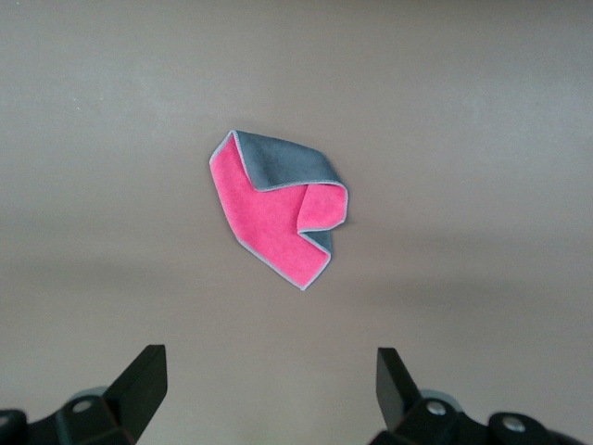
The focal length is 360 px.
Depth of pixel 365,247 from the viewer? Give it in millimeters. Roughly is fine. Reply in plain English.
The range from the camera to pixel 365,247 is 570 mm.

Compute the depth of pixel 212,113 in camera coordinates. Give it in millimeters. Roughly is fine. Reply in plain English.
Looking through the camera, pixel 212,113 is about 534 mm away.

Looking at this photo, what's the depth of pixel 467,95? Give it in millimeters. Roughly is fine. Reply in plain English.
Pixel 467,95 sits 521 mm from the camera.

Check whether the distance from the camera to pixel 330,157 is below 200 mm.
no

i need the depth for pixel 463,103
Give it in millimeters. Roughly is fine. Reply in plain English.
From the look of it, pixel 463,103 is 523 mm from the camera.

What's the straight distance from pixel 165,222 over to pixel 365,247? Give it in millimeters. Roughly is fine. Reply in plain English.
Pixel 365,247 lies at a distance from pixel 165,222 of about 320 mm.

